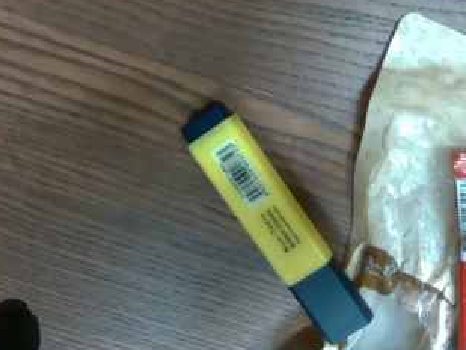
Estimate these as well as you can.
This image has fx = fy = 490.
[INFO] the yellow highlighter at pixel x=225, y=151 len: 0.117 meters
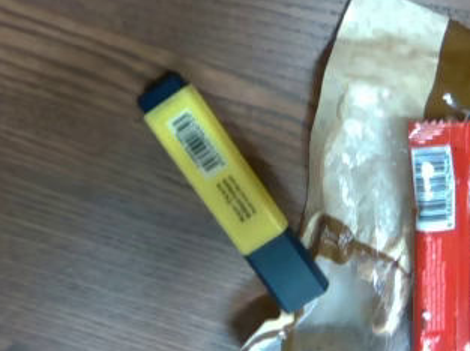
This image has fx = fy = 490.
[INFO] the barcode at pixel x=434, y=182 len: 0.033 meters
